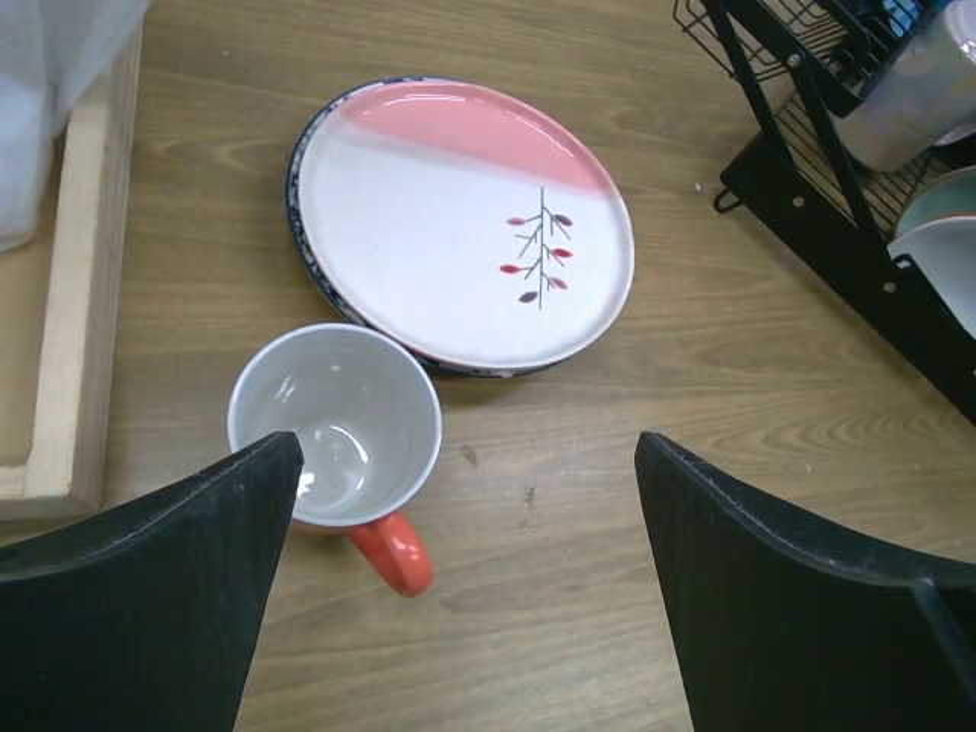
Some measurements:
Hey, in this wrist-cam shot, is the orange mug near <337, 385> down or up from the plate near <459, 224>? Answer: down
Does the orange mug near <337, 385> need moving right or left to be centred horizontally in the frame? Answer: right
Looking at the image, are the gripper's fingertips to the left or to the right of the plate near <459, 224>? Answer: right
